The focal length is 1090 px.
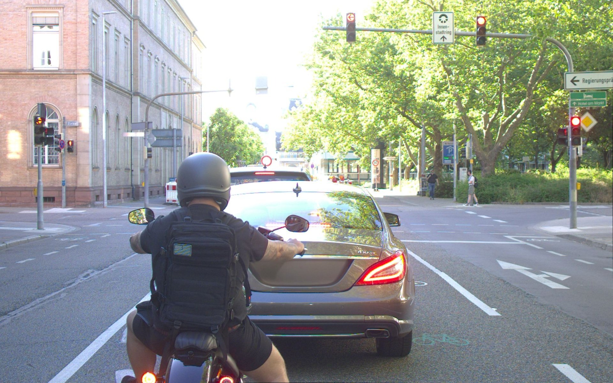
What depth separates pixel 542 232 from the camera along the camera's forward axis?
29.3m

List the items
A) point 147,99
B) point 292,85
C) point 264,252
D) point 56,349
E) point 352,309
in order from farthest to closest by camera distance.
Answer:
point 147,99 > point 292,85 > point 56,349 > point 352,309 > point 264,252

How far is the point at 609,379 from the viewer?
325 inches

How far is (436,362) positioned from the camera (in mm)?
8934

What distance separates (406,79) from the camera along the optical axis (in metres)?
71.3

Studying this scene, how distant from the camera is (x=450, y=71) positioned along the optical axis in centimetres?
5530

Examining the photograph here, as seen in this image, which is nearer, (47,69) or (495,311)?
(495,311)

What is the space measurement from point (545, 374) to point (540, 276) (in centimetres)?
822

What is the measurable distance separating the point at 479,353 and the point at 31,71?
41647 mm

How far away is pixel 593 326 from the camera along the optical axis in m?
11.2

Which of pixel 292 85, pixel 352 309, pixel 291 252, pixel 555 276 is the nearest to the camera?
pixel 291 252

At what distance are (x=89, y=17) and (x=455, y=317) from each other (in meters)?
39.2

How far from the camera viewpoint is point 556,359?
909 cm

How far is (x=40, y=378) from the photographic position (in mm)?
8317

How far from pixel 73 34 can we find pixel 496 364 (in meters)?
42.0

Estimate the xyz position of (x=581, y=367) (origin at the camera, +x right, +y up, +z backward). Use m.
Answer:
(2.22, -1.43, -8.78)

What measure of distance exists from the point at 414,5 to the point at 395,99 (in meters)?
20.1

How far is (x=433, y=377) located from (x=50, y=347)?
11.6 ft

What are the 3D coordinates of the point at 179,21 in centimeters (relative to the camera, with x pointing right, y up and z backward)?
(-868, 1153, -7629)

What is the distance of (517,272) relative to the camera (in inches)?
679

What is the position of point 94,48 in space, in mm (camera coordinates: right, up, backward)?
(-9248, 6073, -48239)

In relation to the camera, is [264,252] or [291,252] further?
[291,252]

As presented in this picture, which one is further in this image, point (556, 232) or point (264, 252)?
point (556, 232)
